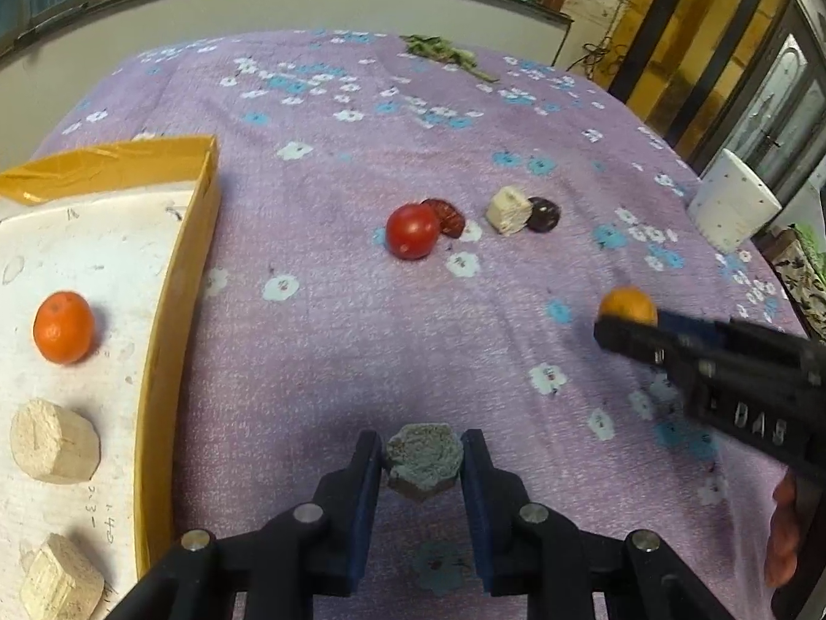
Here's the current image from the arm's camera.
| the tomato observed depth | 189 mm |
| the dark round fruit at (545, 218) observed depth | 233 mm |
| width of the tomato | 28 mm |
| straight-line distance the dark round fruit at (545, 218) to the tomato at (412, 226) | 102 mm |
